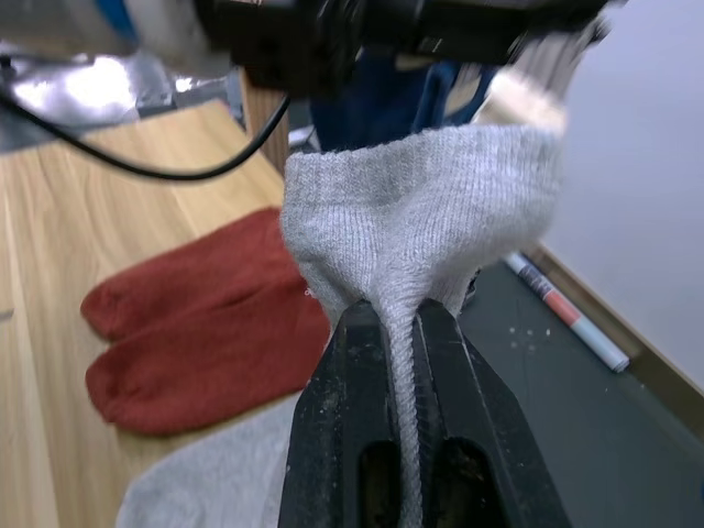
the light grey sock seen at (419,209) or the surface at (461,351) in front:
the surface at (461,351)
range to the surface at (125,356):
292 mm
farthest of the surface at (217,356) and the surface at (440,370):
the surface at (217,356)
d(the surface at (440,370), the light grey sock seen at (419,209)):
36 mm
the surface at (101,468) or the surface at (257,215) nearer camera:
the surface at (101,468)
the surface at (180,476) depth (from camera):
258 mm
